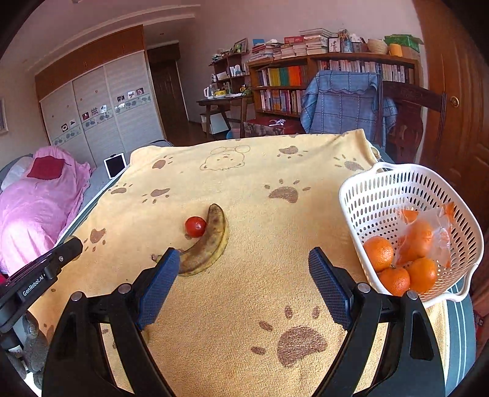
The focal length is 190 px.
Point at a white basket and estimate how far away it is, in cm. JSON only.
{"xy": [370, 196], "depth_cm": 20.2}
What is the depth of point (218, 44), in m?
2.261
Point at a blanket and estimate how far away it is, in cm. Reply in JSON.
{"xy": [248, 325], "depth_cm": 15.1}
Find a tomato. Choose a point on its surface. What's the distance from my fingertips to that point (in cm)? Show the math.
Where the fingertips would meet: at (244, 252), depth: about 12.9 cm
Tomato: at (196, 225), depth: about 24.4 cm
Ahead = object depth - fingertip depth = 24.4 - 12.9 = 11.5 cm
Right of the fingertips: about -6.3 cm
Down from the fingertips: about -0.3 cm
Distance = sqrt(ahead^2 + right^2 + down^2) = sqrt(11.5^2 + (-6.3)^2 + (-0.3)^2) = 13.1 cm
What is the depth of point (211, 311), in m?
0.168
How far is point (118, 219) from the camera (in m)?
0.308
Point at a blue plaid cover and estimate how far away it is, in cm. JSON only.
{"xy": [340, 102], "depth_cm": 91.6}
